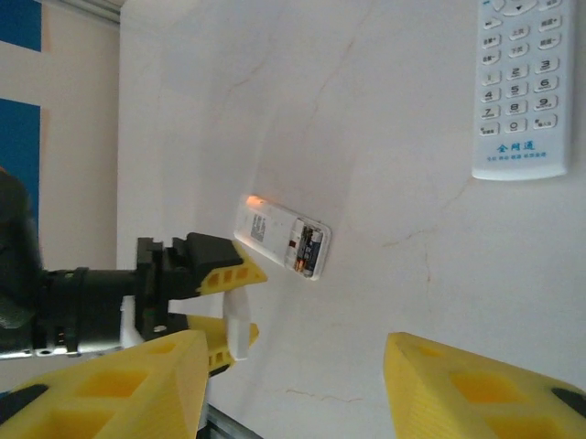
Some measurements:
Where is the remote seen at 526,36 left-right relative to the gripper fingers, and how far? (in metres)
Looks like 0.131 metres right.
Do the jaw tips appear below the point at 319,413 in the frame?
No.
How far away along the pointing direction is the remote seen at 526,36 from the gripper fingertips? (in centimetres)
16.1 centimetres or so.
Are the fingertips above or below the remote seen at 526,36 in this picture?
The fingertips appear below the remote seen at 526,36 in the picture.
